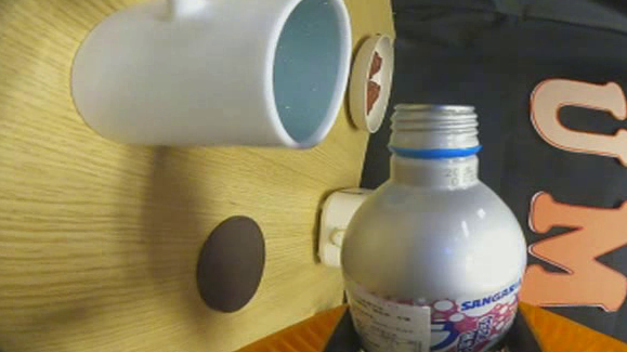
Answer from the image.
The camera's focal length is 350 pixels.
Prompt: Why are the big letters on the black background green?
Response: They aren't green; they're orange.

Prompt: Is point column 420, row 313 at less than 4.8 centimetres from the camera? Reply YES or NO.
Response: NO

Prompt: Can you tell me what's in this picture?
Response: A metallic bottle with no cap is held in front of a wooden table with a white mug, a dark oval object and a small shallow dish on it, and large orange letters show against a black background.

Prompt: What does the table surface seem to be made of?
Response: Light-colored wood

